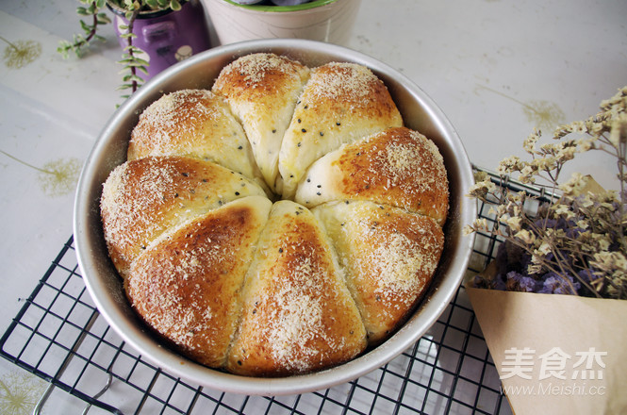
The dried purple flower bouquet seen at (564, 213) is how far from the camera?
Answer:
12.4 in
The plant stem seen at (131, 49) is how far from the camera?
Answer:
16.8 in
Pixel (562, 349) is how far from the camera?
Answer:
12.8 in
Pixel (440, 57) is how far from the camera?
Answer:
20.7 in
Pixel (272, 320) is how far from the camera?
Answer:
12.7 in
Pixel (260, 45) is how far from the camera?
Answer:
16.0 in
